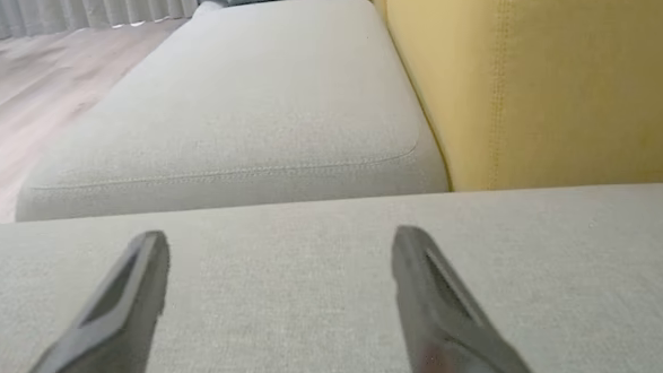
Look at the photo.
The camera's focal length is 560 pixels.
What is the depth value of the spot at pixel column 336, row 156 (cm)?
67.1

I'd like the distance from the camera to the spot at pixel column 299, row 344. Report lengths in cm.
32.0

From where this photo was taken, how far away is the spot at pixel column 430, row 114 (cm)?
79.8

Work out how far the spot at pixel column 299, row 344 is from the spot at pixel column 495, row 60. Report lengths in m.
0.375

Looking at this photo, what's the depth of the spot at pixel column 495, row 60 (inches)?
22.4

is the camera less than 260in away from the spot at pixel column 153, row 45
yes

